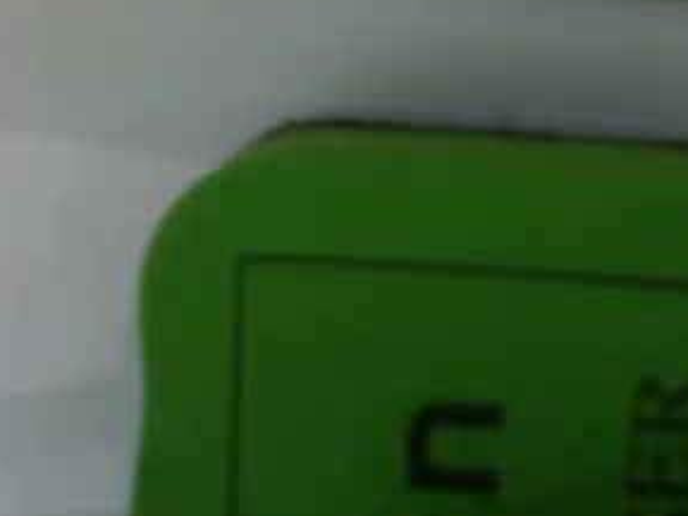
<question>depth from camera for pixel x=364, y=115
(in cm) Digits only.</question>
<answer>9.8</answer>
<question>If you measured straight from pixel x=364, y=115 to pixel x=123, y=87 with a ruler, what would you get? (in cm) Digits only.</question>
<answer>1.6</answer>
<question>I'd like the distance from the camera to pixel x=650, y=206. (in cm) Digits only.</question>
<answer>8.1</answer>
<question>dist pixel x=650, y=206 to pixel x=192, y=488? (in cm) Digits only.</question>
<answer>3.2</answer>
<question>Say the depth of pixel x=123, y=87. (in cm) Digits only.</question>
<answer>9.9</answer>
